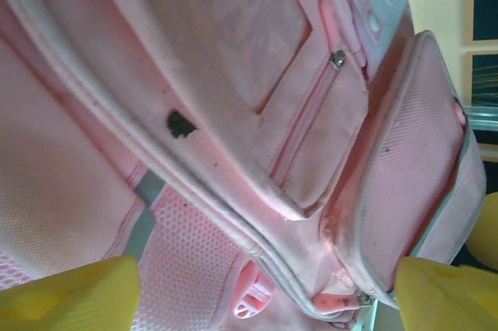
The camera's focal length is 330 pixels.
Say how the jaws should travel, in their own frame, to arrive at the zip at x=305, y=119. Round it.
Right 2 cm, up 1 cm, forward 9 cm
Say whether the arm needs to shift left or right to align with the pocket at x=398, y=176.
Right
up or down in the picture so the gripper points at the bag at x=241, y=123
Up
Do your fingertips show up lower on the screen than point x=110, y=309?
Nope
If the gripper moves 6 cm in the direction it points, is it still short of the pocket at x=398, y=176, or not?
Yep
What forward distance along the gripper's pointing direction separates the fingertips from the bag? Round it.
6 cm
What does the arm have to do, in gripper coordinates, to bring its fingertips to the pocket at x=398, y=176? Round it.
Right 9 cm, down 4 cm, forward 12 cm
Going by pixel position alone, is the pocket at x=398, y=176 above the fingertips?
Yep
